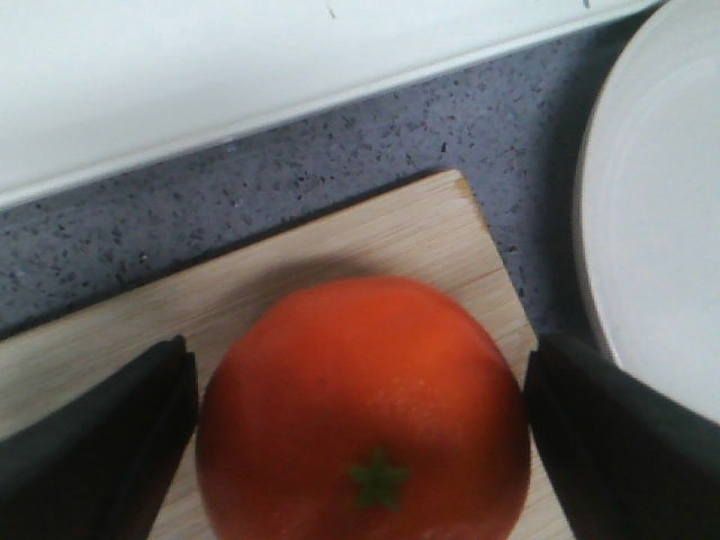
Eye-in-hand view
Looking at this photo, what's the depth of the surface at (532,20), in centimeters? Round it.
Roughly 20 cm from the viewpoint.
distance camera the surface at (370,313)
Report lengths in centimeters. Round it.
About 10 cm.
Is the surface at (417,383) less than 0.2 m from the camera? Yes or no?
Yes.
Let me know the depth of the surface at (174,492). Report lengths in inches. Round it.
Maybe 5 in.
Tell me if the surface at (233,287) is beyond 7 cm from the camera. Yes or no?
Yes.
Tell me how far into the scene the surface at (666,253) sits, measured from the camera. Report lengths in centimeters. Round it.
Somewhere near 20 cm.
